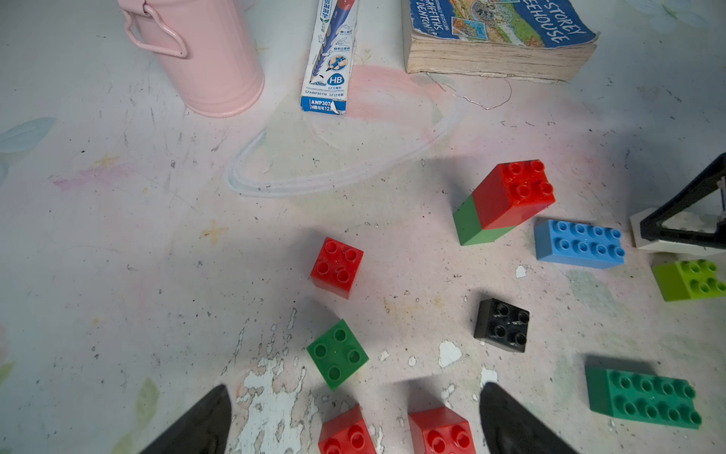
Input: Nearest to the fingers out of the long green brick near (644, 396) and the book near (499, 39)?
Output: The long green brick
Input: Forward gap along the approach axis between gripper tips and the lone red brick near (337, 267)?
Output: 9.9 centimeters
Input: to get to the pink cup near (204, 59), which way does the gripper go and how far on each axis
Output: Left 13.0 centimeters, up 12.1 centimeters, forward 20.3 centimeters
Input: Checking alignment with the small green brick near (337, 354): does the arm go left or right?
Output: Left
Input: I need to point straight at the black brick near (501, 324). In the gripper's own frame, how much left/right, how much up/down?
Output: Right 11.7 centimeters, down 5.8 centimeters
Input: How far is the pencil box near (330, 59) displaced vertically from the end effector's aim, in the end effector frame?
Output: Up 13.1 centimeters
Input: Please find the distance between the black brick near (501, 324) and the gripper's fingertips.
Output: 15.9 centimeters
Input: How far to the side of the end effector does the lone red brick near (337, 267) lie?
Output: Left 1.3 centimeters
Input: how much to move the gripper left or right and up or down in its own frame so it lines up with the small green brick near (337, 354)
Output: Left 1.2 centimeters, down 5.4 centimeters
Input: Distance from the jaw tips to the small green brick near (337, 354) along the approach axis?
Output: 6.1 centimeters
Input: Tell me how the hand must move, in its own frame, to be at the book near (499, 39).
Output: Right 15.5 centimeters, up 14.7 centimeters, forward 27.2 centimeters
